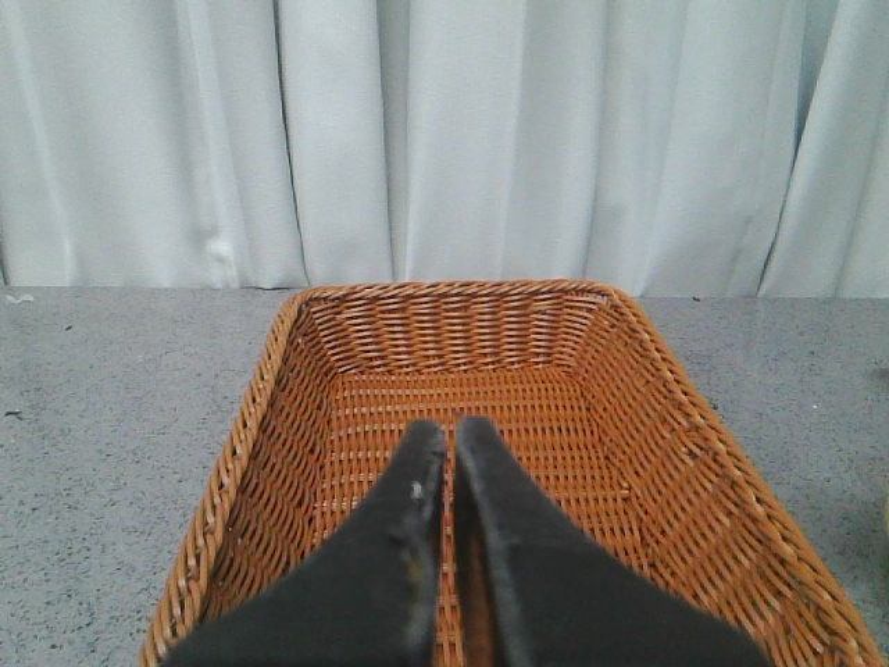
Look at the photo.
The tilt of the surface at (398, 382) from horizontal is 2 degrees.
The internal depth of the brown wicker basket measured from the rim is 2.2 inches.
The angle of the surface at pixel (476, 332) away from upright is 18 degrees.
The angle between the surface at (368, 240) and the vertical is 8 degrees.
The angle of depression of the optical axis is 28 degrees.
